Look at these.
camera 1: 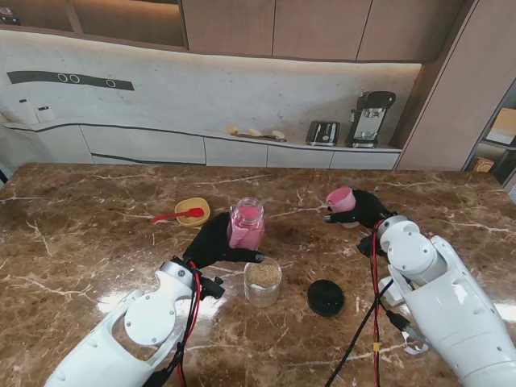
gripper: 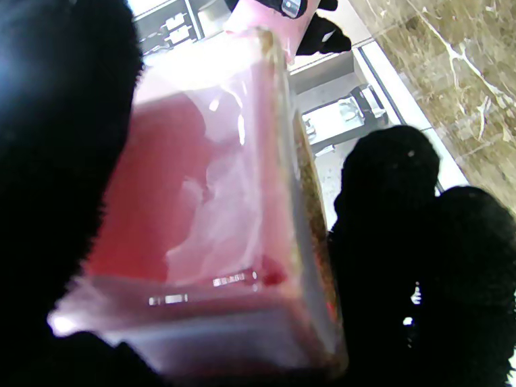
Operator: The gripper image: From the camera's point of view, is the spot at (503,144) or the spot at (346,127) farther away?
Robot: The spot at (346,127), by depth.
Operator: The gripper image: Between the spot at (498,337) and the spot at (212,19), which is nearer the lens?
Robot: the spot at (498,337)
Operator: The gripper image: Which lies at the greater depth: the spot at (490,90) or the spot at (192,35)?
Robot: That's the spot at (192,35).
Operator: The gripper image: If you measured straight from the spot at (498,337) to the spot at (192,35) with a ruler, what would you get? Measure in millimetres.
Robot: The distance is about 1022 mm.
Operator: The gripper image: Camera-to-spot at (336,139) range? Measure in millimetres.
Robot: Close to 711 mm.
